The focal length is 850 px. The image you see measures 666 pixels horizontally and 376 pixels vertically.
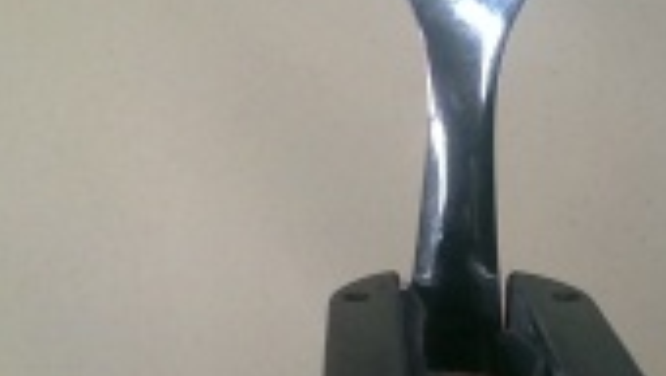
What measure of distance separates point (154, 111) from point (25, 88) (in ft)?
0.14

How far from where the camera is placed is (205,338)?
0.22 metres

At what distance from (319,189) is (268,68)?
0.117 ft

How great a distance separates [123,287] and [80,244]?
0.72 inches

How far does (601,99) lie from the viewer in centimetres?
19.8

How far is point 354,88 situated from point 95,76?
0.246ft

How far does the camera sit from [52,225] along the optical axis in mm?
238

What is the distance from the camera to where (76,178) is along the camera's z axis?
239mm

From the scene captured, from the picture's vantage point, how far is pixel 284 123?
0.730 feet

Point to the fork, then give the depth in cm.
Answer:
[464,119], 8.8 cm

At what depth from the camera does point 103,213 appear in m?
0.23

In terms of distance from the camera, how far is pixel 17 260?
0.785 feet

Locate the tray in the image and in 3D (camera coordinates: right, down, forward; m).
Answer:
(1, 139), at (-0.093, -0.013, 0.249)

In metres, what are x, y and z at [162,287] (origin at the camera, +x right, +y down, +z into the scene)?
(-0.044, 0.026, 0.224)

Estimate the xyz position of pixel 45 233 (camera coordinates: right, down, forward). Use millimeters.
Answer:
(-79, 13, 238)

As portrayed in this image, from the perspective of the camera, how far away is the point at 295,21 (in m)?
0.23
